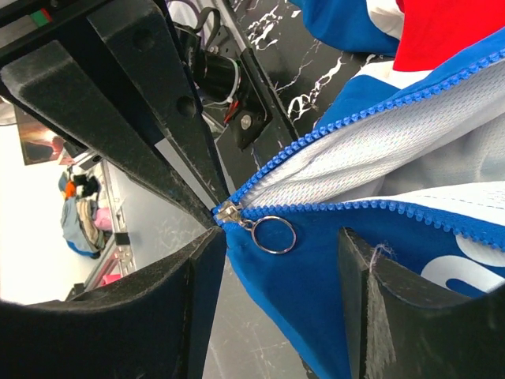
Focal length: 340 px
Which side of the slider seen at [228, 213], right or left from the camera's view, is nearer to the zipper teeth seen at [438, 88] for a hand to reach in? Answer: Right
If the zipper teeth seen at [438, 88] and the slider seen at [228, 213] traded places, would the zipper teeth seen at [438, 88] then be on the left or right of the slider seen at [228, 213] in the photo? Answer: Left
